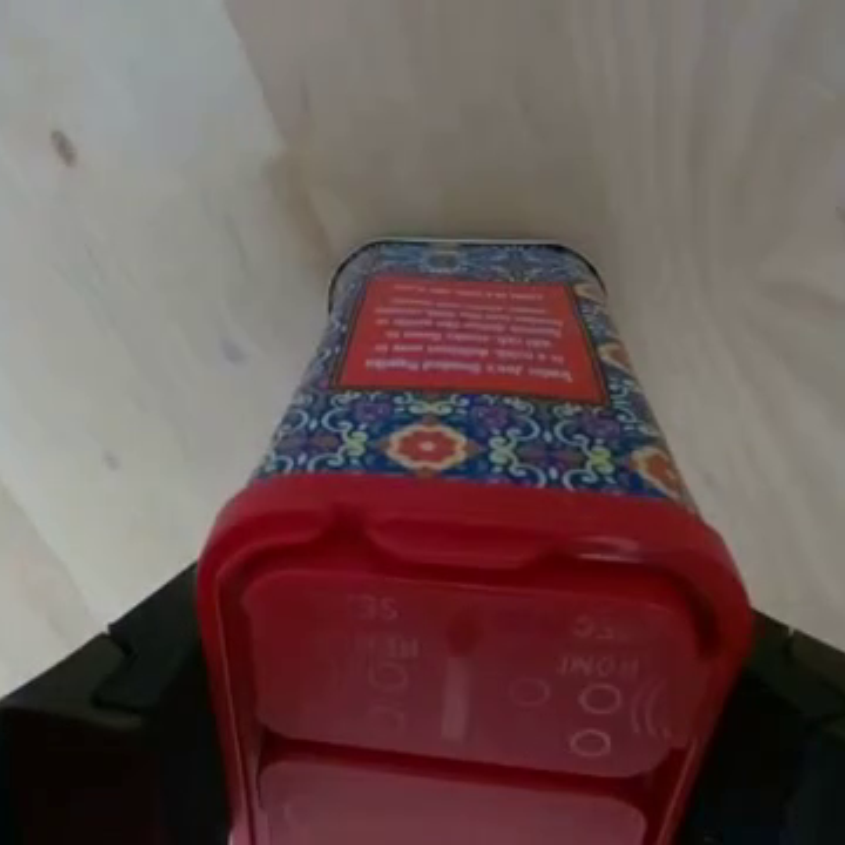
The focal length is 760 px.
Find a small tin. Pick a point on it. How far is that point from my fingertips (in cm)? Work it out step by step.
Where the fingertips would meet: at (424, 563), depth: about 11.0 cm
Small tin: at (470, 508), depth: about 6.0 cm
Forward = object depth - fingertip depth = 6.0 - 11.0 = -5.0 cm
Right of the fingertips: about -0.1 cm
Down from the fingertips: about -1.3 cm
Total distance = sqrt(forward^2 + right^2 + down^2) = sqrt((-5.0)^2 + (-0.1)^2 + (-1.3)^2) = 5.2 cm
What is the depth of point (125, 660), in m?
0.069
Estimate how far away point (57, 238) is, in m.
0.141
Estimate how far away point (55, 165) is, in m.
0.133
